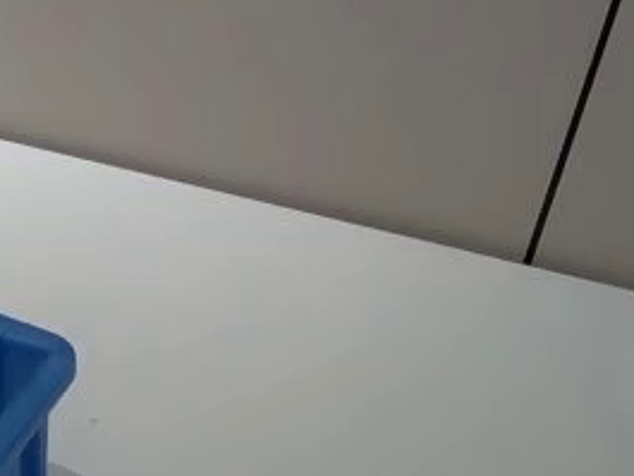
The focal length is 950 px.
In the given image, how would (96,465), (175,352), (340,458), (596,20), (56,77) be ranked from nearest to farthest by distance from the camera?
1. (96,465)
2. (340,458)
3. (175,352)
4. (596,20)
5. (56,77)

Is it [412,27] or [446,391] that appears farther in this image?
[412,27]

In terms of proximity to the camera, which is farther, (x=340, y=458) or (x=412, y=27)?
(x=412, y=27)

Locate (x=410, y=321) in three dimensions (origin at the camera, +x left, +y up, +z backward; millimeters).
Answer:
(-45, -42, -487)

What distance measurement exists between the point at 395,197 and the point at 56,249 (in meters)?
0.199

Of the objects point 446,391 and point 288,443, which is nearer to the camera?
point 288,443

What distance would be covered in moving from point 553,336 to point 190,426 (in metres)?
0.200

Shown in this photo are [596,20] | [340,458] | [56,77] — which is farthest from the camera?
[56,77]

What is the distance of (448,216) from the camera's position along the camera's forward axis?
22.14 inches

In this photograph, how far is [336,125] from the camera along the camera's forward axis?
1.795ft

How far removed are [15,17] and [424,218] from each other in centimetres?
26.9

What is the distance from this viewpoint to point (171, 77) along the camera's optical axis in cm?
55.0

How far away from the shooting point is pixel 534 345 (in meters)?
0.487

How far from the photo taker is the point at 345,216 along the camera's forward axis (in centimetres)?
57.4

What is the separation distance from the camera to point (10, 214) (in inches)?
19.92

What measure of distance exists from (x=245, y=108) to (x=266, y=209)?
0.060 metres

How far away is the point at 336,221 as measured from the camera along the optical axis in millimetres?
554

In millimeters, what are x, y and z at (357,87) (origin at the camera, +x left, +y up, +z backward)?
(-21, 82, -534)

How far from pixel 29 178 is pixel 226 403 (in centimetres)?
21.1

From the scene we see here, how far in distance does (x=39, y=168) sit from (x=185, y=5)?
5.08 inches

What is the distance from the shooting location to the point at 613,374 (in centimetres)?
47.7

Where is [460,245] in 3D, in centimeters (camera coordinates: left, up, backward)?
(-8.1, -0.5, -56.9)

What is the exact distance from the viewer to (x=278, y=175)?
569 millimetres
